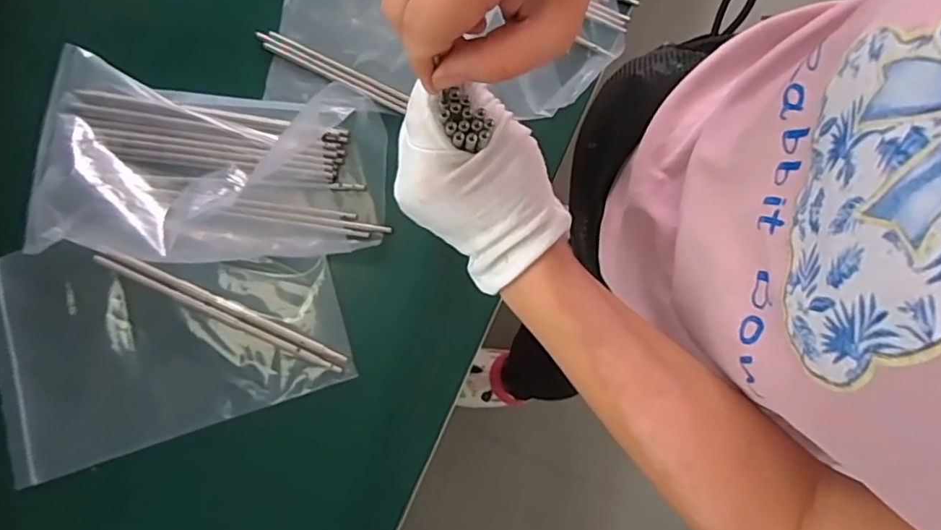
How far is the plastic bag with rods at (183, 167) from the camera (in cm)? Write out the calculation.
Endpoints: (37, 149), (382, 174)
Real size ≈ 30.4 cm
Size in pixels = √((382 - 37)² + (174 - 149)²) = 346 px
Focal length ≈ 580 px
Depth = focal length · real size / size in pixels = 580 · 30.4 / 346 = 51.0 cm
